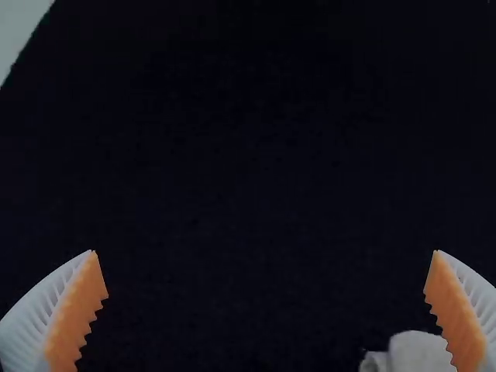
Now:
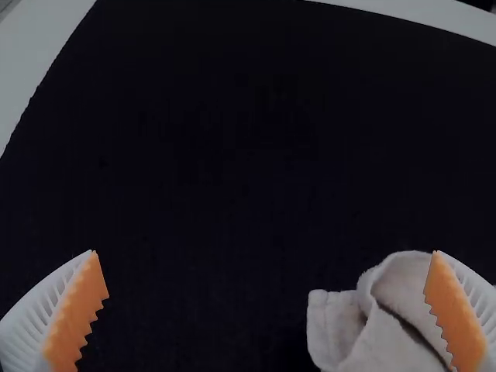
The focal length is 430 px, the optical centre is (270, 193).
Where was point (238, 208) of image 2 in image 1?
[258, 218]
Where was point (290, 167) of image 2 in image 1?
[326, 162]
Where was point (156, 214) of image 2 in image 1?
[153, 223]
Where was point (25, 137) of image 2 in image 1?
[6, 116]
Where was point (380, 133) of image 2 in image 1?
[434, 121]
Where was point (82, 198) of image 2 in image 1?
[64, 197]
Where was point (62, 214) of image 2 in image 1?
[39, 218]
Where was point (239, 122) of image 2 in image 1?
[265, 98]
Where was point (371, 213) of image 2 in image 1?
[422, 228]
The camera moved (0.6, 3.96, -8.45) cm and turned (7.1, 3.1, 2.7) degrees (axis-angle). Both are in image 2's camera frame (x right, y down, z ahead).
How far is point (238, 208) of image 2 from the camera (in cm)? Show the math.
In image 1: (258, 218)
Lens distortion: small
Corrected for the turn = (258, 218) rotated by (-7.1, -3.1, -2.7) degrees = (237, 273)
Disparity in y = 273 - 208 = 65 px
Pixels from centre = 273 - 193 = 80 px
Depth = (focal length × move down - pixels from centre × move ahead) / disparity = (430 × 3.96 - 80 × (-8.45)) / 65 = (1702.8 - (-676)) / 65 = 2378.8 / 65 = 36.6 cm
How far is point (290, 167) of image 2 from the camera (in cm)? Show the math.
In image 1: (326, 162)
Lens distortion: small
Corrected for the turn = (326, 162) rotated by (-7.1, -3.1, -2.7) degrees = (302, 213)
Disparity in y = 213 - 167 = 46 px
Pixels from centre = 213 - 193 = 20 px
Depth = (focal length × move down - pixels from centre × move ahead) / disparity = (430 × 3.96 - 20 × (-8.45)) / 46 = (1702.8 - (-169)) / 46 = 1871.8 / 46 = 40.7 cm
